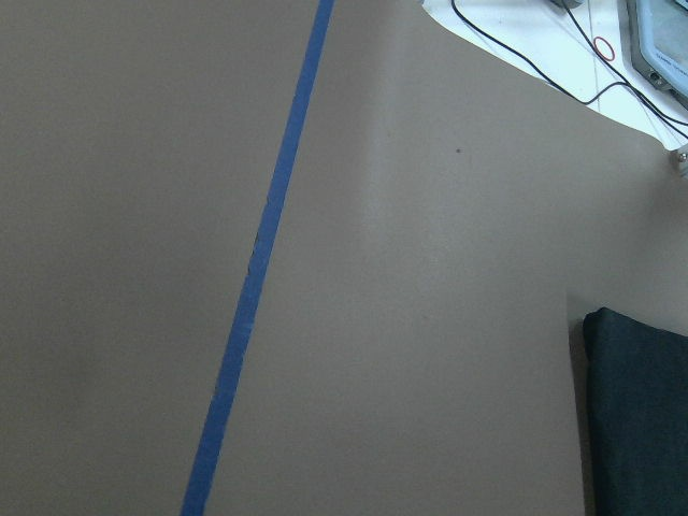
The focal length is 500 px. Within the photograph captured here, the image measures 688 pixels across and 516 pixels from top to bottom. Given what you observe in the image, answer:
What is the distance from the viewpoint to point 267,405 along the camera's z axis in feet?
0.81

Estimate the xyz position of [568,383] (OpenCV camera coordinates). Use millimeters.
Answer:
(149, 82, 333)

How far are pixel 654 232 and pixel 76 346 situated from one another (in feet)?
1.46

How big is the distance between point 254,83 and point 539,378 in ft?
0.85

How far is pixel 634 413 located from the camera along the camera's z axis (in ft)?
1.12

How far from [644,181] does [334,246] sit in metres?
0.33

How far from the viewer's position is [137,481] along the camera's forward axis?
21.2cm

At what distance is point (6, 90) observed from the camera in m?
0.24

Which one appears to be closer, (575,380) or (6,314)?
(6,314)

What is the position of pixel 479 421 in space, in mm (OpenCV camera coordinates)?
(80, 95, 294)

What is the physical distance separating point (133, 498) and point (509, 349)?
228 millimetres

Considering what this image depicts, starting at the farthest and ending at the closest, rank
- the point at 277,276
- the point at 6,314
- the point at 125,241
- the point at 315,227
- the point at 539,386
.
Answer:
the point at 539,386 > the point at 315,227 > the point at 277,276 > the point at 125,241 > the point at 6,314

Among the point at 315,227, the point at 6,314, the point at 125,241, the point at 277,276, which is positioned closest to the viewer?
the point at 6,314

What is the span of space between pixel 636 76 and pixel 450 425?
2.274 ft

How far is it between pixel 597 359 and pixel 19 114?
1.230 feet

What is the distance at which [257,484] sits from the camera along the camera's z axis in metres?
0.23

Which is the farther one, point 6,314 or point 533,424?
point 533,424

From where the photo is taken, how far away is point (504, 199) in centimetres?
36.8

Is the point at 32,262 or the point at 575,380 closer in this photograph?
the point at 32,262

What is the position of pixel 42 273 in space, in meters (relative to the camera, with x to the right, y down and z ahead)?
(-0.136, 0.006, 0.224)

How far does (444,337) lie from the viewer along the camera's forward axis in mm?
304

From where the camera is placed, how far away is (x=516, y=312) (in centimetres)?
33.5

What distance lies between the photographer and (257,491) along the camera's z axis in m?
0.23
